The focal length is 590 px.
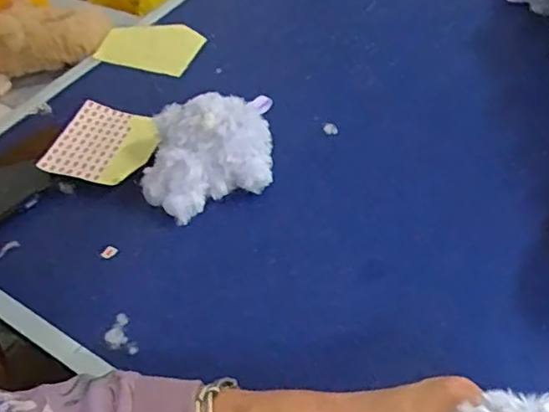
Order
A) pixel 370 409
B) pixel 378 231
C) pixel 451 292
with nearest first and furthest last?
pixel 370 409
pixel 451 292
pixel 378 231

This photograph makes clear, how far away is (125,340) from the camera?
18.20 inches

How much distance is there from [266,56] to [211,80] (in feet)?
0.233

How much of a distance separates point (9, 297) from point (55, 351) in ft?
0.222

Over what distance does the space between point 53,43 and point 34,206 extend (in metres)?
0.248

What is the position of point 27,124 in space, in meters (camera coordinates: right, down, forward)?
(-0.261, -0.086, 0.622)

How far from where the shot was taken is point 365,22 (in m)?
0.755

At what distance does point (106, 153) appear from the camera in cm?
59.1

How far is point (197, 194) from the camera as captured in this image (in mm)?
541

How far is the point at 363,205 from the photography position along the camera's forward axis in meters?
0.586

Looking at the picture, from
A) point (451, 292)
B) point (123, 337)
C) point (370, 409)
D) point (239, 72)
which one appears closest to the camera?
point (370, 409)

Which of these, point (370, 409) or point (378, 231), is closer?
point (370, 409)

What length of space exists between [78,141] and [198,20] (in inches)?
10.64

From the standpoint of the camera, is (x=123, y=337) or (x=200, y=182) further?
(x=200, y=182)

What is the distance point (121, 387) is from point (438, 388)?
0.198 m

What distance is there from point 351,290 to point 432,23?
41.7 cm

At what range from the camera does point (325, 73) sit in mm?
691

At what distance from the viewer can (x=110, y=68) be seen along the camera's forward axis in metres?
0.695

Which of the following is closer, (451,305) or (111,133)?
(451,305)

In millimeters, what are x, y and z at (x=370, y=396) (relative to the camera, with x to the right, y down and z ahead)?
(58, 115, 358)

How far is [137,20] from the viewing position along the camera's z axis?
2.530ft

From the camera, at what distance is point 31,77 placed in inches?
27.42

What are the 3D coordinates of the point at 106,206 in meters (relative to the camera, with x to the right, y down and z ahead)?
(-0.158, 0.000, 0.555)
